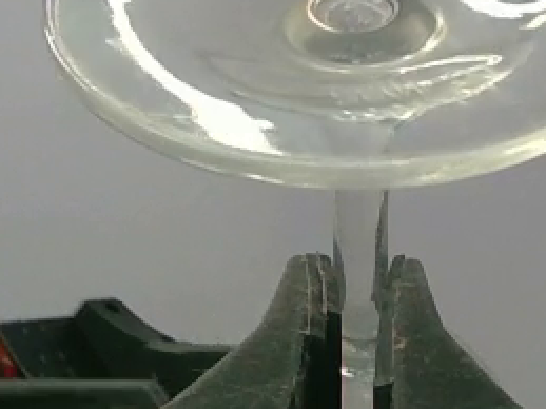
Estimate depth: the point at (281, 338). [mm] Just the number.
104

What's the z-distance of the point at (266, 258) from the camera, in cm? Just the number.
66.0

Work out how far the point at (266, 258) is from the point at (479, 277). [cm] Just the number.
18.0

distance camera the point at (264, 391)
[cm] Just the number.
8.8

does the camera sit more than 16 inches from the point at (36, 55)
Yep

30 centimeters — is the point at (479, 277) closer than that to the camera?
Nope

